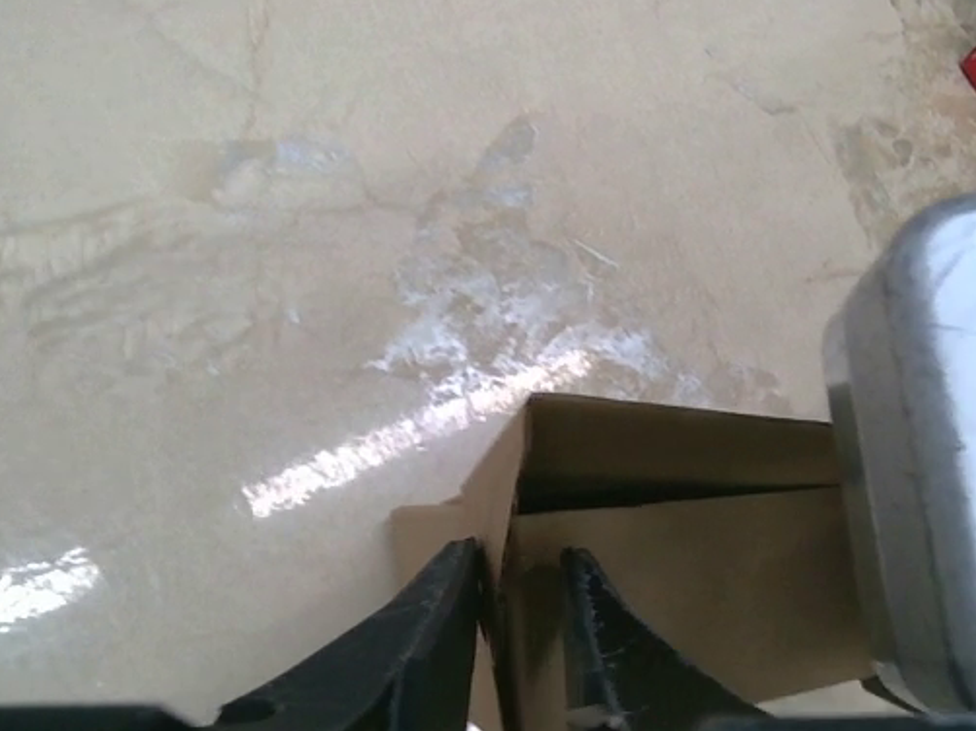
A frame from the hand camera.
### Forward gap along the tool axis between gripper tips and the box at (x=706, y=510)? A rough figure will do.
2 centimeters ahead.

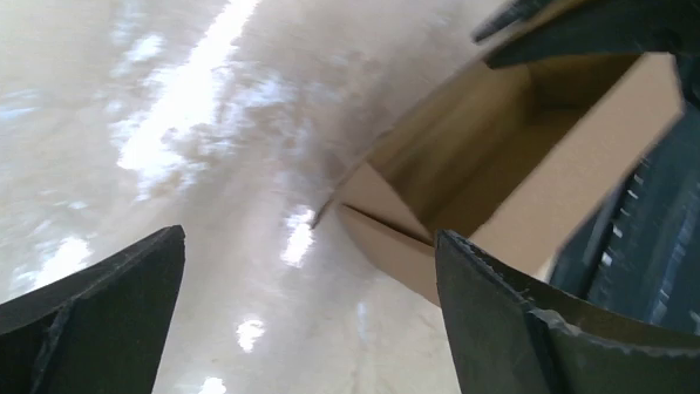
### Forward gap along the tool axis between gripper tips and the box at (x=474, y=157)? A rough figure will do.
12 centimeters ahead.

